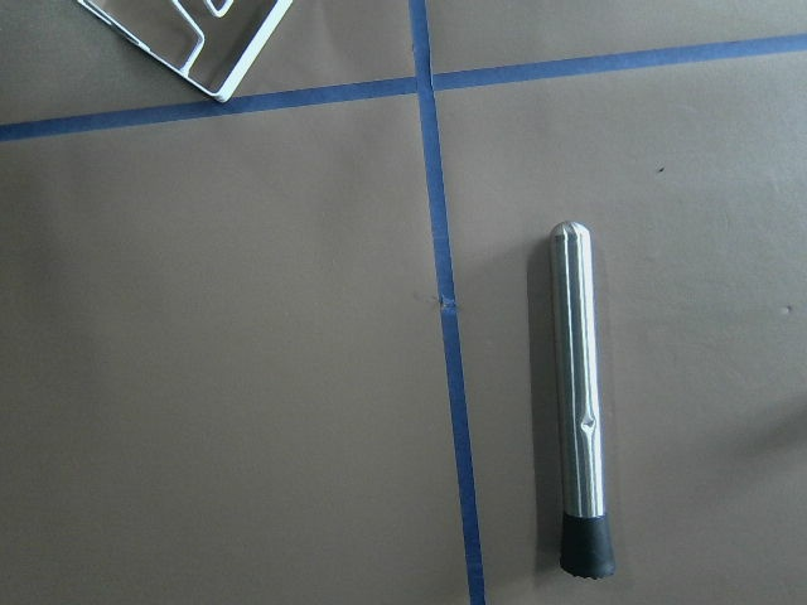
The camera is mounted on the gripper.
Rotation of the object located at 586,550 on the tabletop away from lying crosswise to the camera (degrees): 88
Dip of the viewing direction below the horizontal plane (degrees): 87
